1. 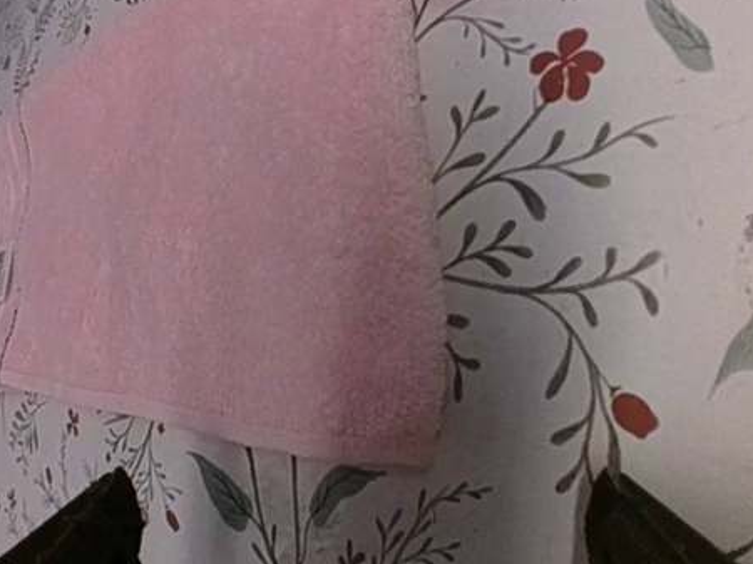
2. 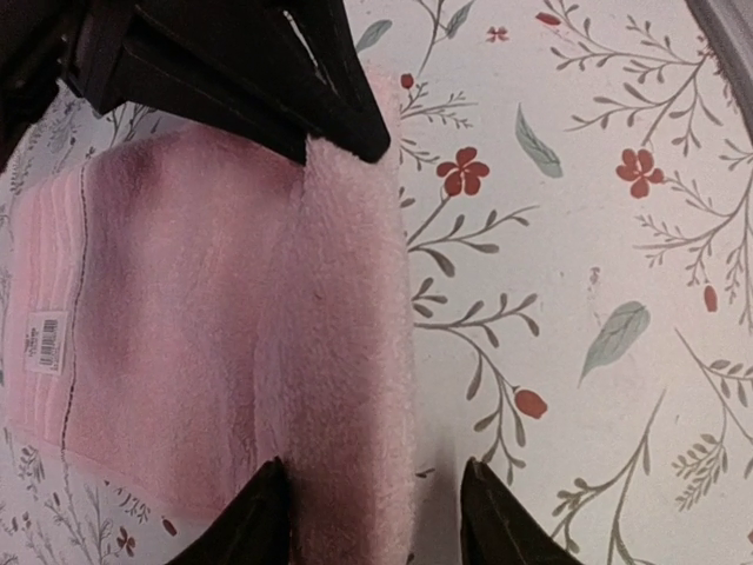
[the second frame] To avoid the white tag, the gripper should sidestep right.
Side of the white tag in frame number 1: left.
